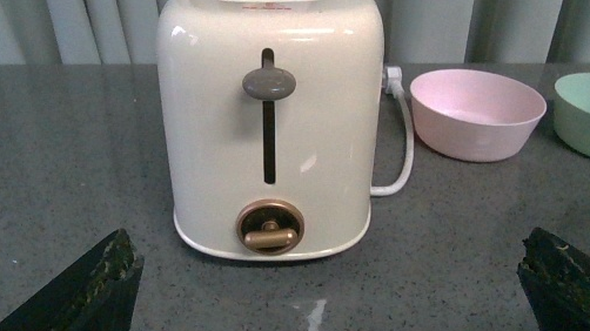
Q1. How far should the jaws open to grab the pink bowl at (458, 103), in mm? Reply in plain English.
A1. In reality, the pink bowl at (458, 103) is 109mm wide.

